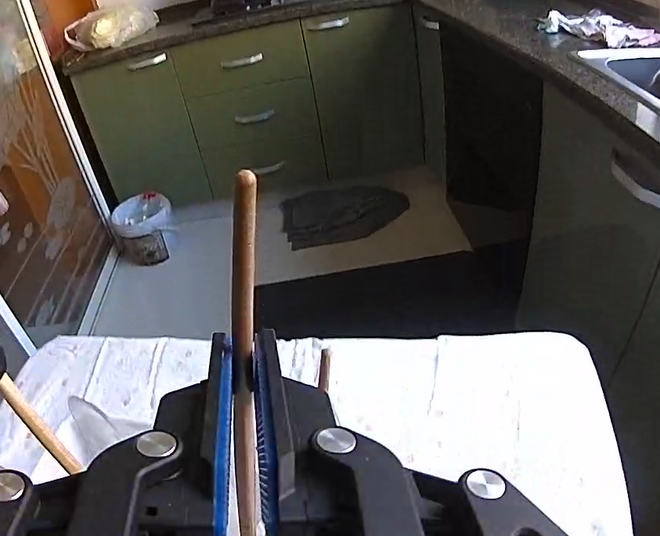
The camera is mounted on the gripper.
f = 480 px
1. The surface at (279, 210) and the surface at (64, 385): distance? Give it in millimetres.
1566 millimetres.
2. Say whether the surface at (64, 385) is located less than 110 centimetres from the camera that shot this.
Yep.
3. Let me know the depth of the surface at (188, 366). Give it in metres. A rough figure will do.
0.45 metres.
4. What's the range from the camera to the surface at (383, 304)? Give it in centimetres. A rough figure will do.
148 centimetres.
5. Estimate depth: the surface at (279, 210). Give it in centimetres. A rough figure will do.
196 centimetres.
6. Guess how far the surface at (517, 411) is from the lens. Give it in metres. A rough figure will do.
0.37 metres.
